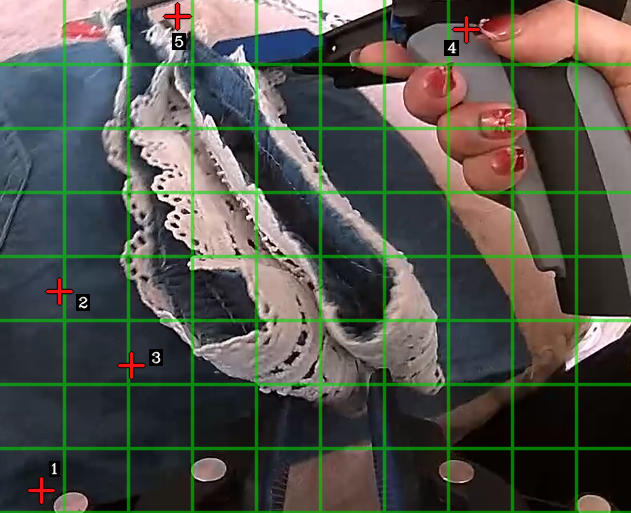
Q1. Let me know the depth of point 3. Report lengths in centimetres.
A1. 12.4

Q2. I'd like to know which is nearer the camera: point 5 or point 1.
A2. point 1

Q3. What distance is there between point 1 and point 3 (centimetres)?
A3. 4.8

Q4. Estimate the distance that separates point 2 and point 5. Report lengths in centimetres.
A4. 25.0

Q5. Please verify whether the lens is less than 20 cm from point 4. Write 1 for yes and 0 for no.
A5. 1

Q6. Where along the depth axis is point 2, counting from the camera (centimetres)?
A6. 12.3

